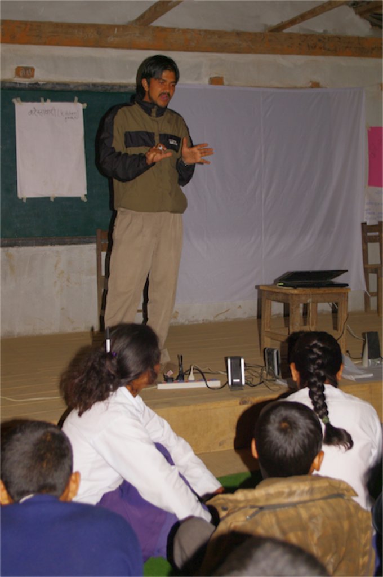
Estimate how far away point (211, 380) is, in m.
4.182
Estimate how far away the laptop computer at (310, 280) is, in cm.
489.8
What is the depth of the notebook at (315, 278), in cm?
489.8
